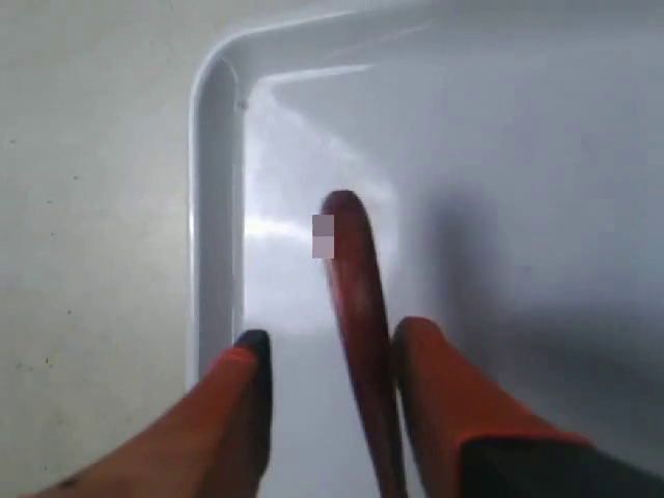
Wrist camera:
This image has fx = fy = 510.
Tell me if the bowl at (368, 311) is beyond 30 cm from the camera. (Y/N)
I don't see the bowl anywhere in the frame.
